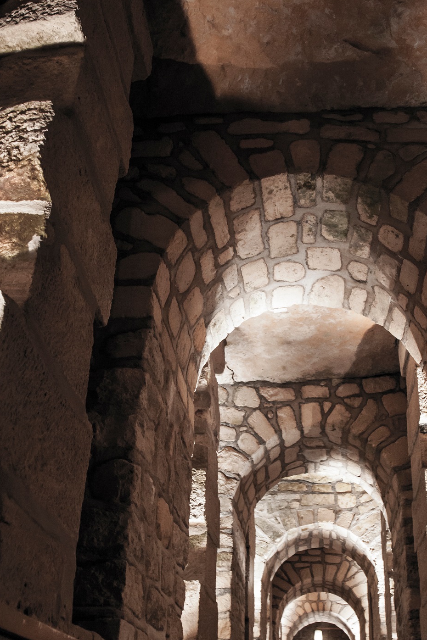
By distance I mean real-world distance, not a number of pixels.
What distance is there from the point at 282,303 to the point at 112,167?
7.13 ft

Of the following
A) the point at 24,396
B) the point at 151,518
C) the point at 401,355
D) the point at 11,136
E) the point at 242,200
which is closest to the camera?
the point at 24,396

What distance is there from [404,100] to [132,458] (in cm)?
235

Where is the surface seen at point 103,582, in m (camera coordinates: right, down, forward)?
(-0.40, 0.96, 2.40)

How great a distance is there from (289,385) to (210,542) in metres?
2.26

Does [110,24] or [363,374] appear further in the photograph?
[363,374]

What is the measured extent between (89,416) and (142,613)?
0.82 metres

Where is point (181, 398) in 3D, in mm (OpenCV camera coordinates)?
(-171, 430, 3572)

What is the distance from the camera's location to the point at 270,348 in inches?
229

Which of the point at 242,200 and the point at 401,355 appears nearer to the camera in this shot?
the point at 242,200

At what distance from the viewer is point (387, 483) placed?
19.5 ft

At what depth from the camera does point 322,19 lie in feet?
10.1

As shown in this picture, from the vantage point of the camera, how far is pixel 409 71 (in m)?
3.33

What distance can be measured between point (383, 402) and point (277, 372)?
1.03 metres

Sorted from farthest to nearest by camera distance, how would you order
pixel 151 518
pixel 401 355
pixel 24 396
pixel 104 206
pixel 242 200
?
pixel 401 355 → pixel 242 200 → pixel 151 518 → pixel 104 206 → pixel 24 396

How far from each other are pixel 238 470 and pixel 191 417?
2424mm

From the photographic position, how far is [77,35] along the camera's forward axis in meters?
2.15

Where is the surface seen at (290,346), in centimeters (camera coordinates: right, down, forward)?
(68, 23, 577)

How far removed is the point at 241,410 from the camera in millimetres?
6247

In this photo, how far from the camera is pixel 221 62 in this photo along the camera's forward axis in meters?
3.32

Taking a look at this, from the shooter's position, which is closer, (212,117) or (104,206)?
(104,206)

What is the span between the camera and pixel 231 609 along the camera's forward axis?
5.57 metres

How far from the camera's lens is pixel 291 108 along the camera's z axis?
11.6 feet
